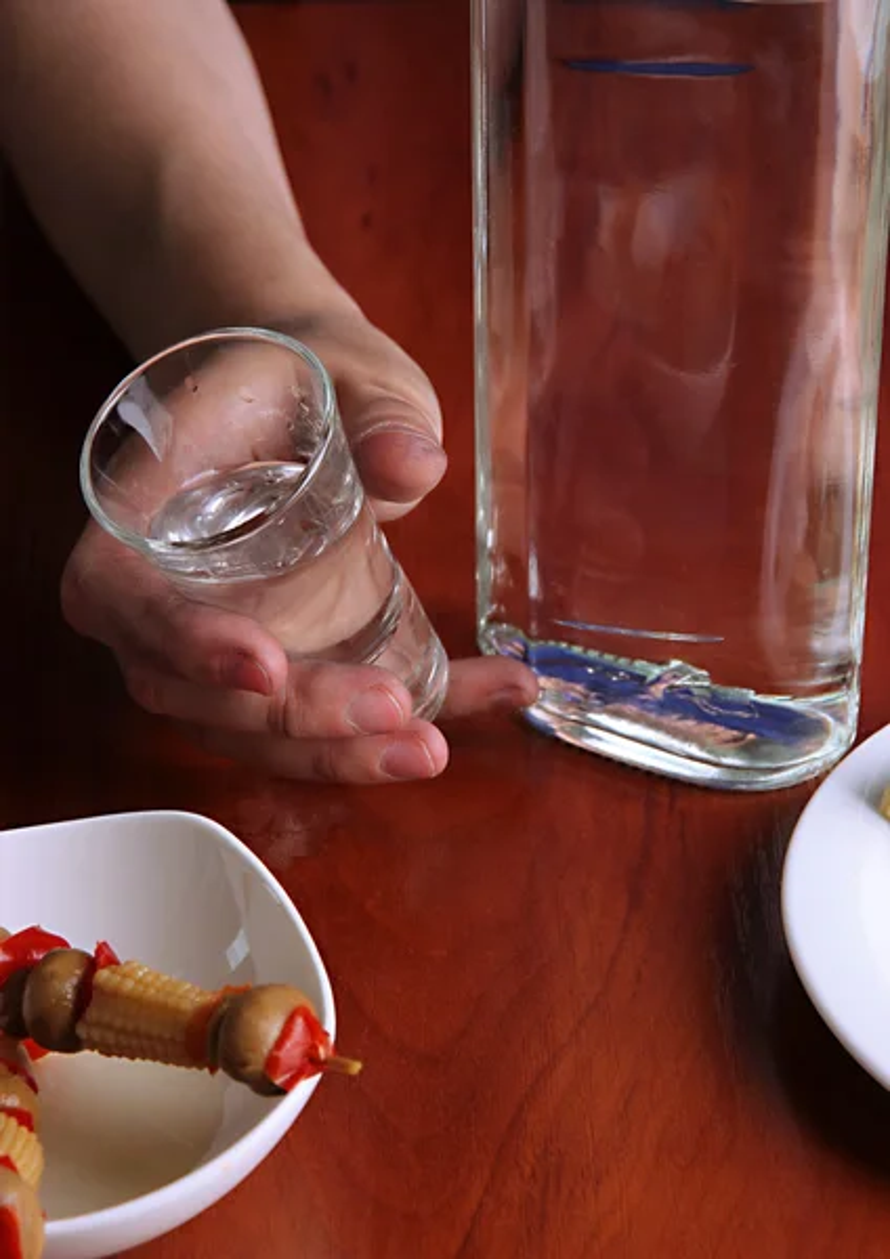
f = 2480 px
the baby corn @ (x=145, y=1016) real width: 1.8 cm
